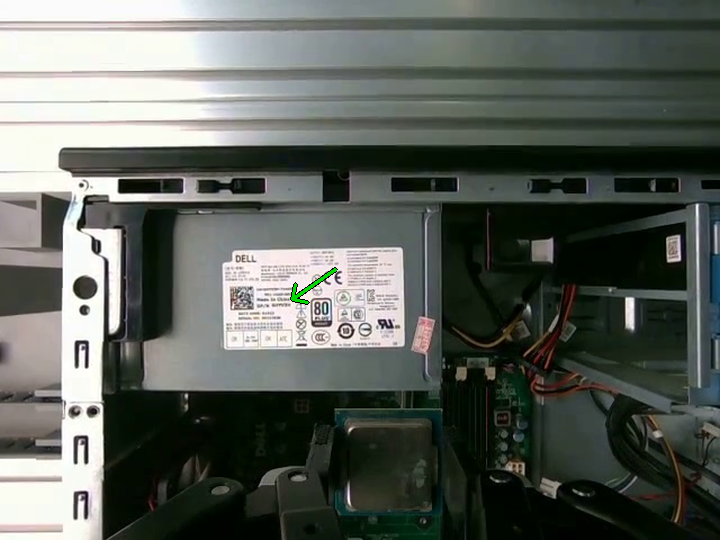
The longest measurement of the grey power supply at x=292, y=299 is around 115 mm.
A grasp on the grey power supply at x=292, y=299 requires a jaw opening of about 77 mm.
